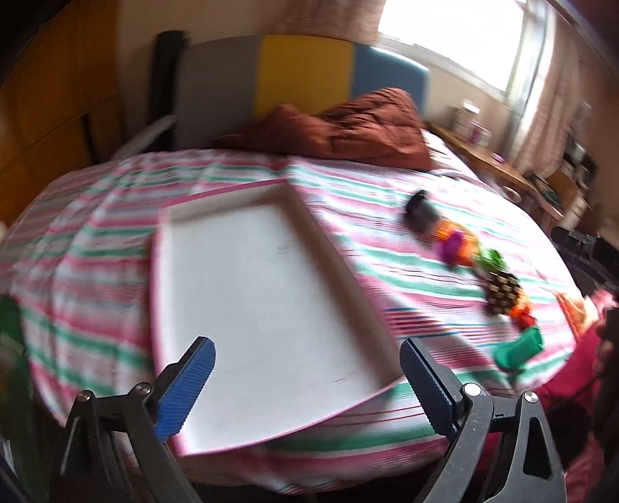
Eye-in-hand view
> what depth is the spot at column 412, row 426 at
0.16 meters
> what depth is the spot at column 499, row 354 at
0.22 meters
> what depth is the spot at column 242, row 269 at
0.25 meters
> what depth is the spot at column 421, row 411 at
0.17 meters
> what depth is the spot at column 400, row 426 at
0.16 meters
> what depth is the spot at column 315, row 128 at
0.42 meters
